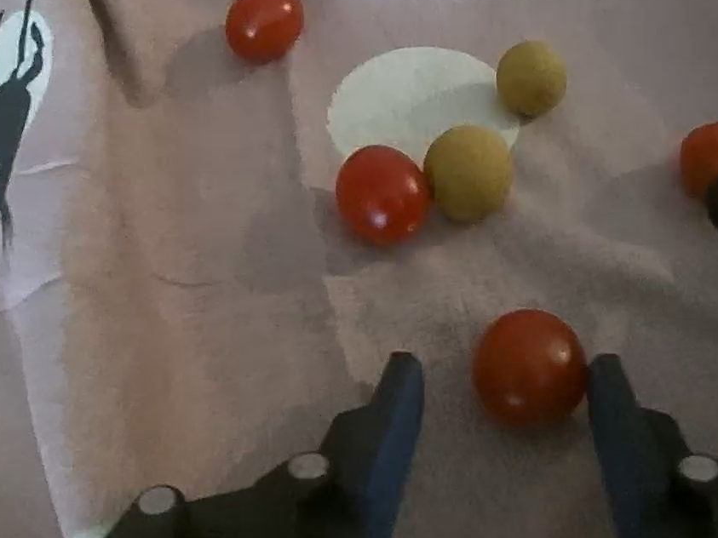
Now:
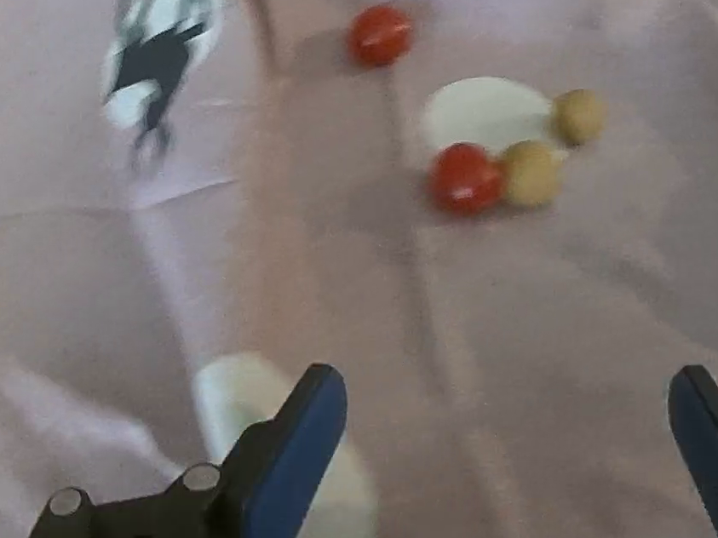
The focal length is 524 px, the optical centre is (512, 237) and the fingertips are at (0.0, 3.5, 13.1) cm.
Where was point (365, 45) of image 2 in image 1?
[246, 40]
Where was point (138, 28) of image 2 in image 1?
out of view
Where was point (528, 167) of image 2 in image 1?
[467, 162]
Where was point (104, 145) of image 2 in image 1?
out of view
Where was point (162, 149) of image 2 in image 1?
[6, 235]
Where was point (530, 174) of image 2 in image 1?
[471, 171]
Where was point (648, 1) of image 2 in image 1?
out of view
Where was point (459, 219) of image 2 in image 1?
[382, 251]
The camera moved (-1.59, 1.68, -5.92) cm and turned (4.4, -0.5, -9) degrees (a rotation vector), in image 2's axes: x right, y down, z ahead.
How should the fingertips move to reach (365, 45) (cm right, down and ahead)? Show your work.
Same point in image 1: (246, 40)
Lens distortion: too large to triangulate
Estimated depth ≈ 23.3 cm
Right of the camera ≈ -7.1 cm
Down from the camera ≈ -9.3 cm
From the fingertips = (right, down, depth) - fingertips = (-7.1, -9.3, 23.3) - (0.0, 3.5, 13.1) = (-7.1, -12.8, 10.2) cm
Is that point where the fingertips would close? no
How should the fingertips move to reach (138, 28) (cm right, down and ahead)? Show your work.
Same point in image 1: out of view, so can't triangulate
Estimated depth ≈ 17.9 cm
Right of the camera ≈ -17.1 cm
Down from the camera ≈ -9.5 cm
From the fingertips = (right, down, depth) - fingertips = (-17.1, -9.5, 17.9) - (0.0, 3.5, 13.1) = (-17.1, -13.0, 4.8) cm
Is that point where the fingertips would close? no
